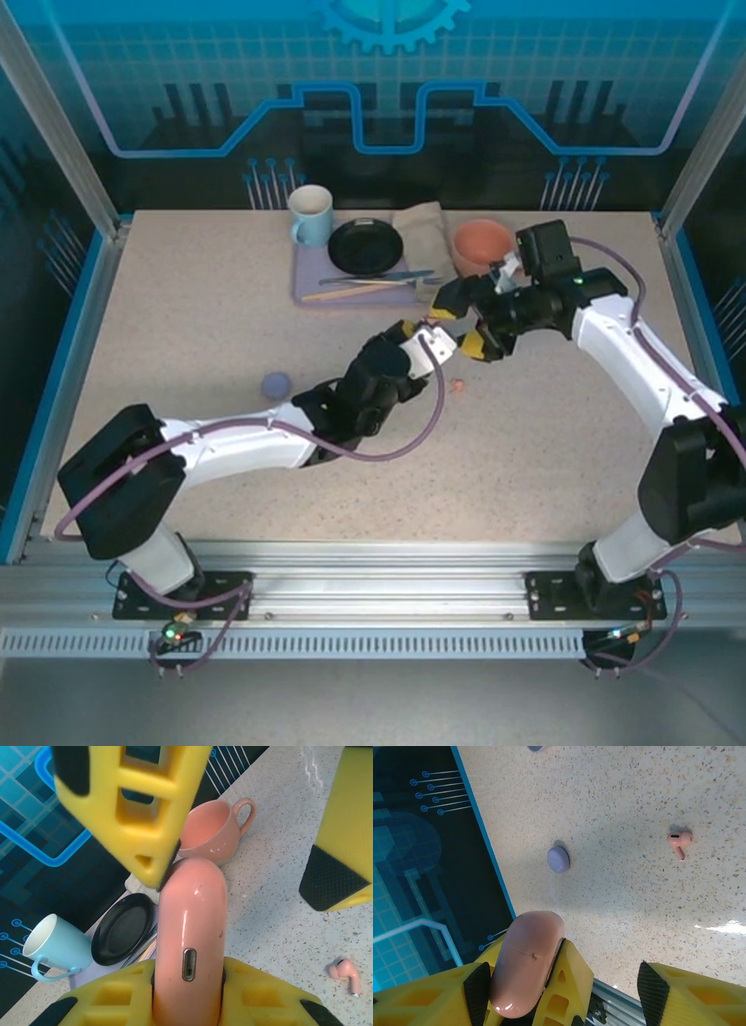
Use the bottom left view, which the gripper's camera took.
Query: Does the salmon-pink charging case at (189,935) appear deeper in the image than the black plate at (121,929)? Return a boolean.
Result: False
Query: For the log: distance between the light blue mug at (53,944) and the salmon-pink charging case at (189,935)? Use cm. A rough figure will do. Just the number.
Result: 41
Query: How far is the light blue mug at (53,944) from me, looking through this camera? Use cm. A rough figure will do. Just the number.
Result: 39
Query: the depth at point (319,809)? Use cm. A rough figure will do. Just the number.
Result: 37
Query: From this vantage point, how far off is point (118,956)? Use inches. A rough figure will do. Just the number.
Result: 16
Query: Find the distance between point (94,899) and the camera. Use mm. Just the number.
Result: 534
